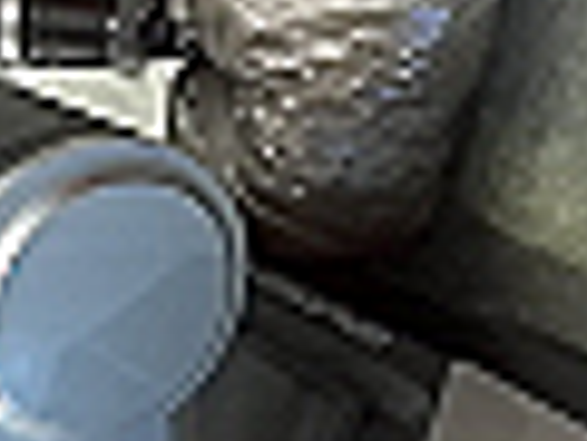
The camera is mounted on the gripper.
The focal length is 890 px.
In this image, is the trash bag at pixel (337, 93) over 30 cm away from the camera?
Yes
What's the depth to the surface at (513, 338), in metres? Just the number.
0.569
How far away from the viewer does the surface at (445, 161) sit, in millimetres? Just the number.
586
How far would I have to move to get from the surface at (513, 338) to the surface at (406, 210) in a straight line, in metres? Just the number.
0.111
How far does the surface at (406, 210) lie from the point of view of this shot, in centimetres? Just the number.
59.4
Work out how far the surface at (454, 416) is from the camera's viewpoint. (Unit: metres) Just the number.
0.418
